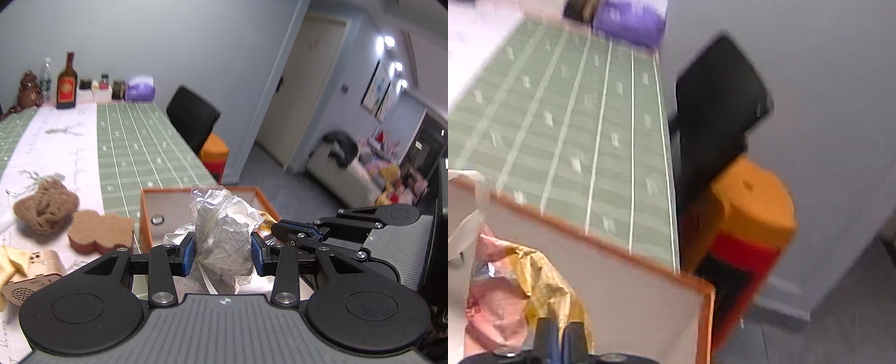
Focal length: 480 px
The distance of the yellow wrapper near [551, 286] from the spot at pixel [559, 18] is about 100.0 cm.
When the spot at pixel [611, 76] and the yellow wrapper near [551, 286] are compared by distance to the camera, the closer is the yellow wrapper near [551, 286].
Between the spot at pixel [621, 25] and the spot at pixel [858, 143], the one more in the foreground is the spot at pixel [621, 25].
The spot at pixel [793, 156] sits 137.1 cm from the camera.
